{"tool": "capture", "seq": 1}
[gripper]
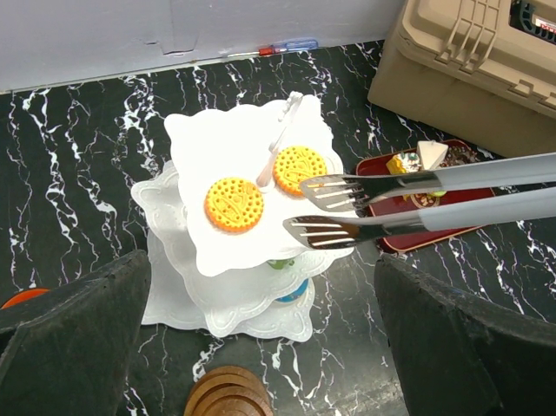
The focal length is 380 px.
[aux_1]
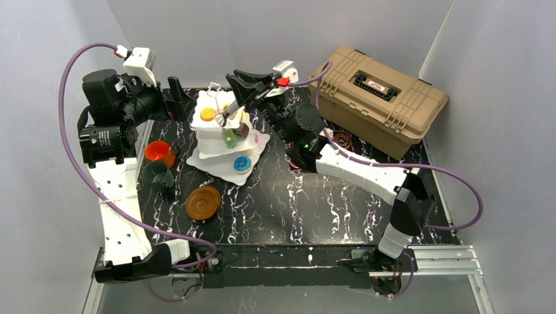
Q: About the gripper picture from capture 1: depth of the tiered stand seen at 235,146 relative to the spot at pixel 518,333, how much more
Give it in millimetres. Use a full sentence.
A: Relative to the camera, the tiered stand seen at 235,146 is deeper than the spot at pixel 518,333 by 263 millimetres.
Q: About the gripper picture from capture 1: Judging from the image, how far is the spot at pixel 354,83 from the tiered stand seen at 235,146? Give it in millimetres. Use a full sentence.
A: distance from the spot at pixel 354,83 to the tiered stand seen at 235,146 is roughly 476 millimetres
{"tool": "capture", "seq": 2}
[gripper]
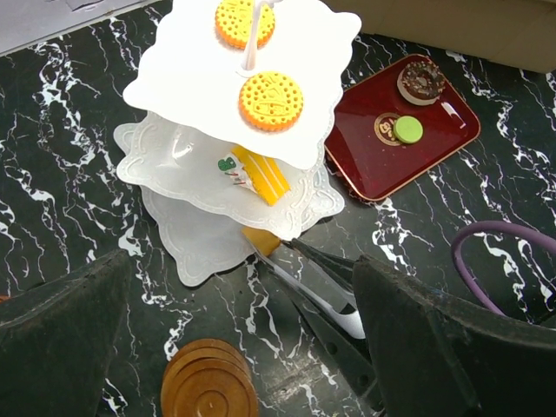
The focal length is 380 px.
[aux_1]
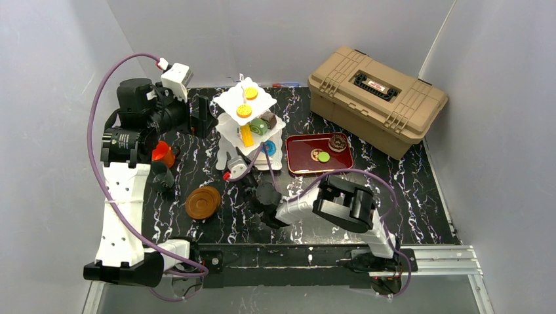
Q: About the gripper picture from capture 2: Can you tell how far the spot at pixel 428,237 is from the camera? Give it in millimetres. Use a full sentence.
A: The distance from the camera to the spot at pixel 428,237 is 562 millimetres.
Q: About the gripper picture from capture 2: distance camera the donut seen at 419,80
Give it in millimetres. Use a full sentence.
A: The donut seen at 419,80 lies at roughly 597 millimetres from the camera.
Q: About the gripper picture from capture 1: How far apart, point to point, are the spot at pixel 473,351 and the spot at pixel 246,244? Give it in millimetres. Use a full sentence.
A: Measured point to point, the spot at pixel 473,351 and the spot at pixel 246,244 are 237 millimetres apart.
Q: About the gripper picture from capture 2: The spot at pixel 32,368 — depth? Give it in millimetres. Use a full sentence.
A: The image puts the spot at pixel 32,368 at a depth of 78 millimetres.
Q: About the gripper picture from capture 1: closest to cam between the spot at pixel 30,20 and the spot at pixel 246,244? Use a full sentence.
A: Between the spot at pixel 30,20 and the spot at pixel 246,244, the one that comes first in depth is the spot at pixel 246,244.
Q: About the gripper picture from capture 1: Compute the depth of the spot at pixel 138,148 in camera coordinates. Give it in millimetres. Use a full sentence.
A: In camera coordinates, the spot at pixel 138,148 has a depth of 596 millimetres.
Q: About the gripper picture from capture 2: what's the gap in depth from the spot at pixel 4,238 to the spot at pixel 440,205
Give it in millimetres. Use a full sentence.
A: The spot at pixel 440,205 sits deeper in the scene than the spot at pixel 4,238, by 117 millimetres.
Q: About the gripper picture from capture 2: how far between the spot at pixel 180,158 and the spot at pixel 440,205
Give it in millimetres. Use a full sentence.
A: The 3D distance between the spot at pixel 180,158 and the spot at pixel 440,205 comes to 398 millimetres.
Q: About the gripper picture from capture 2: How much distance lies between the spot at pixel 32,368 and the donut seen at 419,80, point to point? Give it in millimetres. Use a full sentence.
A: The straight-line distance between the spot at pixel 32,368 and the donut seen at 419,80 is 630 millimetres.
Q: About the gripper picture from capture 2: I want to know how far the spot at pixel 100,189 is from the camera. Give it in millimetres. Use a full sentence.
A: The distance between the lens and the spot at pixel 100,189 is 500 millimetres.
